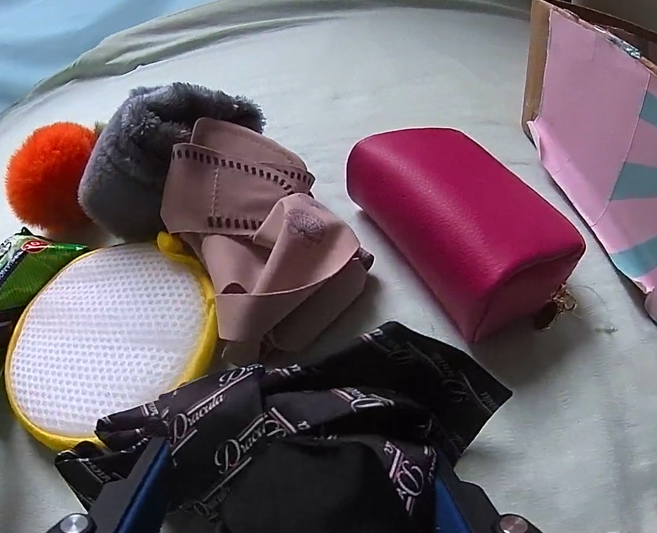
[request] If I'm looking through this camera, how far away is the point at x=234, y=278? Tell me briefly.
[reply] 13.8 centimetres, roughly.
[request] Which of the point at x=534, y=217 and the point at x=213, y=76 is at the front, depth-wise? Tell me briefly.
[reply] It looks like the point at x=534, y=217 is nearer.
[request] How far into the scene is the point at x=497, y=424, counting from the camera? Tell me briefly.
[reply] Its depth is about 11.8 centimetres.
